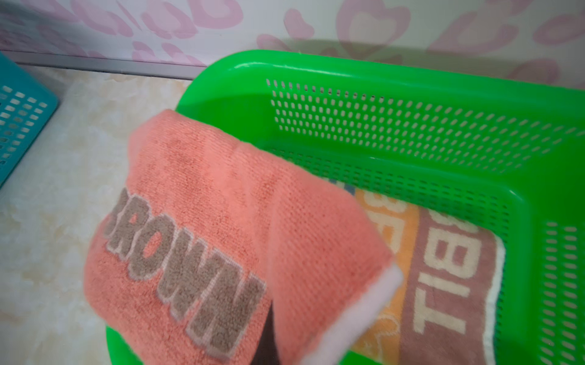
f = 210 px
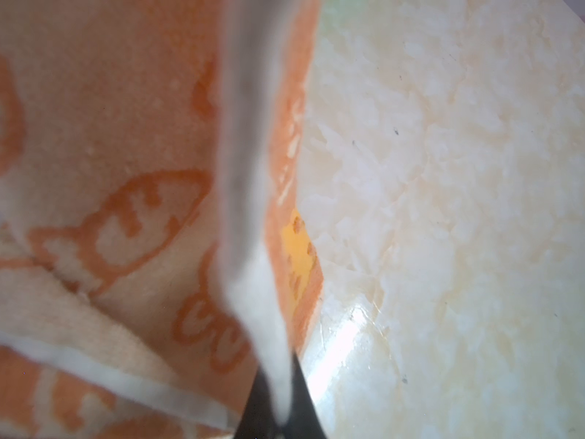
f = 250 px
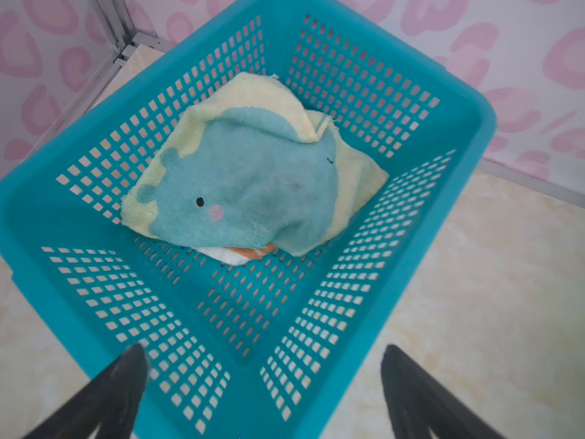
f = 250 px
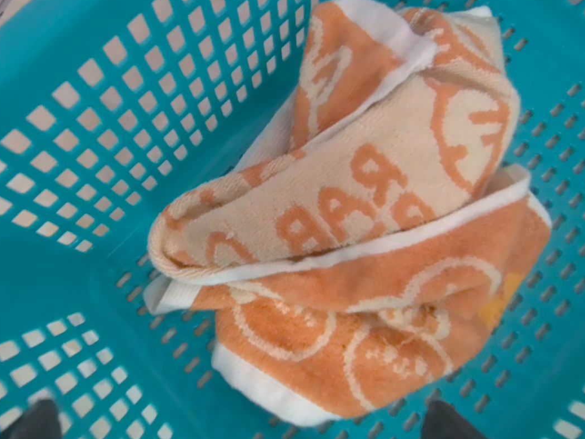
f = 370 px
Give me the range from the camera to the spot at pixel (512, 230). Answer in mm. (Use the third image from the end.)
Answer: 205mm
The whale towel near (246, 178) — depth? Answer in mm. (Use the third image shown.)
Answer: 238mm
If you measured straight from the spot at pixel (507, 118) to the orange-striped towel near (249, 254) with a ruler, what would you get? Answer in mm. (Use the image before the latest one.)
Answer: 347mm
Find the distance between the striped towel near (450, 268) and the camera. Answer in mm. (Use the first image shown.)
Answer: 187mm
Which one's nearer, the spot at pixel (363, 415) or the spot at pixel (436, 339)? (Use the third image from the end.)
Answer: The spot at pixel (363, 415)
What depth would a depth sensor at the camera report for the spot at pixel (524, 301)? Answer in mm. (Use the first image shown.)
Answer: 191mm
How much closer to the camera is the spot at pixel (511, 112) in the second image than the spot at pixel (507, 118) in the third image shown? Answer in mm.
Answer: 97mm
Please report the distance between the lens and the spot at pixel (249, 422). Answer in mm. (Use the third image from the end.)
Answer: 60mm
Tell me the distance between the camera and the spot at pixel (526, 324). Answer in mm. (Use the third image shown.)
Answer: 299mm
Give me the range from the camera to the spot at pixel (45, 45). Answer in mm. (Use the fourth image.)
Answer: 96mm
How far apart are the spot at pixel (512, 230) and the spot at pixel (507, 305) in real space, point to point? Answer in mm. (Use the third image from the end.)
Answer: 56mm
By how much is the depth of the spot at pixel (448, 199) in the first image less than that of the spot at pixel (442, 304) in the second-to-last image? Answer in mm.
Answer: 72mm
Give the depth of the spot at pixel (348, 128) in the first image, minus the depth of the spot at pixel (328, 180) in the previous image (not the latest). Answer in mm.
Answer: -54mm
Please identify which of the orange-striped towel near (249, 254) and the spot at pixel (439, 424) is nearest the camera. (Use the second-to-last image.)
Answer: The spot at pixel (439, 424)
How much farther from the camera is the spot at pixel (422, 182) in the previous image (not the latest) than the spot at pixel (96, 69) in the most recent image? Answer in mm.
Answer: 131mm
